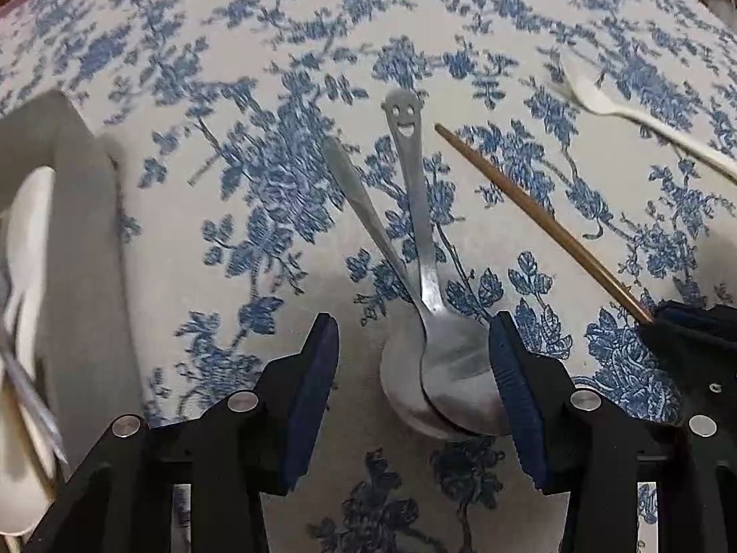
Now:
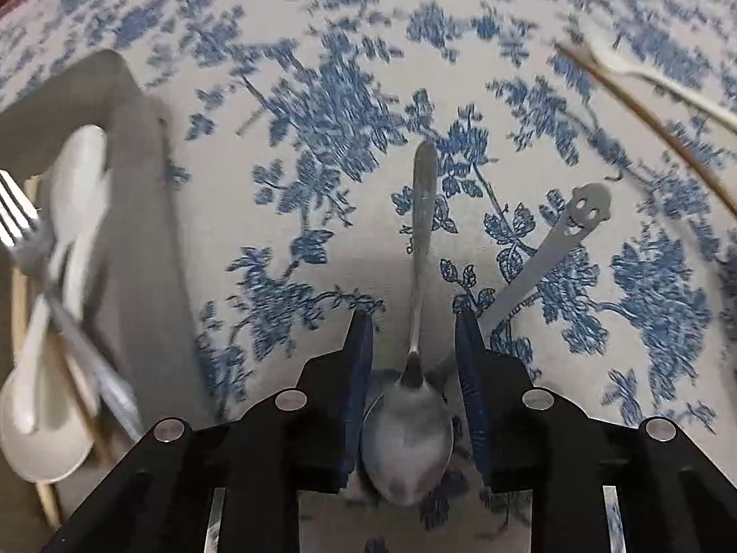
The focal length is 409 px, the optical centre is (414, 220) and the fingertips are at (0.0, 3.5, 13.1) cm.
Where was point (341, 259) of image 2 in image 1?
[291, 330]
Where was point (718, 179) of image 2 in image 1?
[706, 229]
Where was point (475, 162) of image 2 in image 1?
[439, 221]
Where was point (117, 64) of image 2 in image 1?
[65, 105]
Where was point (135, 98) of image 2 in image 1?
[84, 141]
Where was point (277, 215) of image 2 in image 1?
[226, 277]
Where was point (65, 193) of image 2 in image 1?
[19, 241]
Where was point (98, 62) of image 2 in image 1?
[49, 100]
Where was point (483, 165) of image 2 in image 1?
[448, 225]
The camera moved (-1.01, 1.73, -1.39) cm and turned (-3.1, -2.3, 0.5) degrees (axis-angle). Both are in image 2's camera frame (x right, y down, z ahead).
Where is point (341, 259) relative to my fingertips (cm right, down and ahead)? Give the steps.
Match in image 1: (291, 330)
Lens distortion: too large to triangulate
Depth ≈ 15.7 cm
Right of the camera = (x - centre x) * depth / focal length = (341 - 414) * 15.7 / 409 = -2.8 cm
Down from the camera = (y - centre y) * depth / focal length = (259 - 220) * 15.7 / 409 = 1.5 cm
From the fingertips = (right, down, depth) - fingertips = (-2.8, 1.5, 15.7) - (0.0, 3.5, 13.1) = (-2.8, -2.0, 2.6) cm
Would the fingertips close on that exact spot? no
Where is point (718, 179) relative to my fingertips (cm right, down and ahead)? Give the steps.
Match in image 1: (706, 229)
Lens distortion: too large to triangulate
Depth ≈ 18.3 cm
Right of the camera ≈ 17.1 cm
Down from the camera ≈ -2.3 cm
From the fingertips = (right, down, depth) - fingertips = (17.1, -2.3, 18.3) - (0.0, 3.5, 13.1) = (17.1, -5.8, 5.2) cm
Would the fingertips close on that exact spot? no
